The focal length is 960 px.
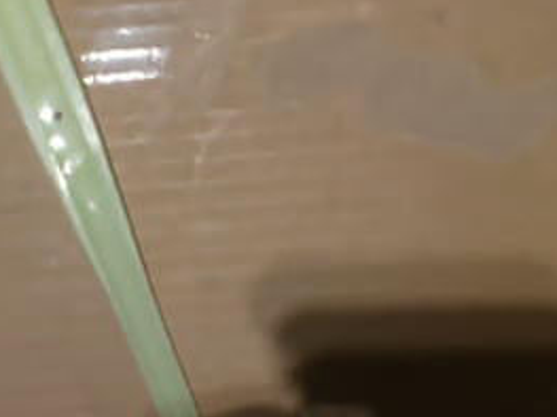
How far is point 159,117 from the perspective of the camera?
32.3 cm

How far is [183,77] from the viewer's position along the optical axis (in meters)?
0.324

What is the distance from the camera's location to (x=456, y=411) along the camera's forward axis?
329mm

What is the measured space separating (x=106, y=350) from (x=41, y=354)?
2.2cm

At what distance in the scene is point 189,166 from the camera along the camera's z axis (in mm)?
324

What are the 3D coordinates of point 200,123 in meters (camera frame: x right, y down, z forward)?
(-0.027, -0.029, 0.324)

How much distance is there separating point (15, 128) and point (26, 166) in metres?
0.014

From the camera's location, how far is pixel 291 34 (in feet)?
1.076

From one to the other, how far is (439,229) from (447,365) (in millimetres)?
45

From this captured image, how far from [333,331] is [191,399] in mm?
53

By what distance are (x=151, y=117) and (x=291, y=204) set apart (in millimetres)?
56

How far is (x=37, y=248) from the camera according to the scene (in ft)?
1.051

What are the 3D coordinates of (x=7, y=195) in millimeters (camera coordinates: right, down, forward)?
(-93, -4, 321)

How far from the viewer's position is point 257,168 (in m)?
0.325

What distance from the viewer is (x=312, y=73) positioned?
32.8 cm

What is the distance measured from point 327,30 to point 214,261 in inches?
3.43

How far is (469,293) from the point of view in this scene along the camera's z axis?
330mm

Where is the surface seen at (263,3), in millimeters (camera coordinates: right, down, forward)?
(-5, -70, 328)
